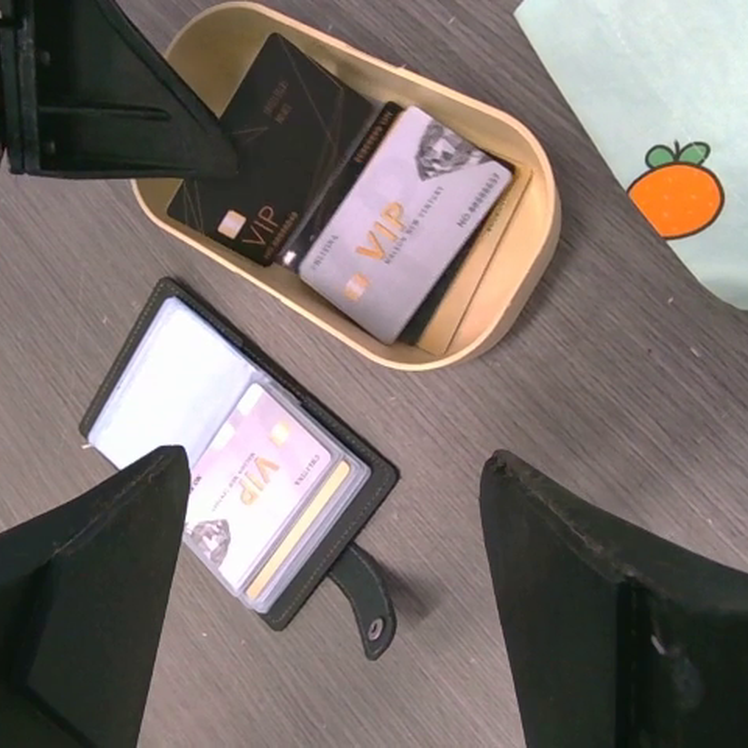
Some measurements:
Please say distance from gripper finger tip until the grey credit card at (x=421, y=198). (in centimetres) 16.5 centimetres
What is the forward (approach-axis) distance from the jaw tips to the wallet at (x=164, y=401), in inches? 5.2 inches
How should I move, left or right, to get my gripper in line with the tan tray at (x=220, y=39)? Left
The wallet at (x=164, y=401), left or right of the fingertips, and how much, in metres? Left: 0.087 metres
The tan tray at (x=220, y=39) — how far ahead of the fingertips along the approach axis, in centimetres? 22.9 centimetres
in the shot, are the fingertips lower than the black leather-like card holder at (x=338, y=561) No
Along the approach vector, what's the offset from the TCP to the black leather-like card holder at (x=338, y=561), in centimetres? 5.6 centimetres
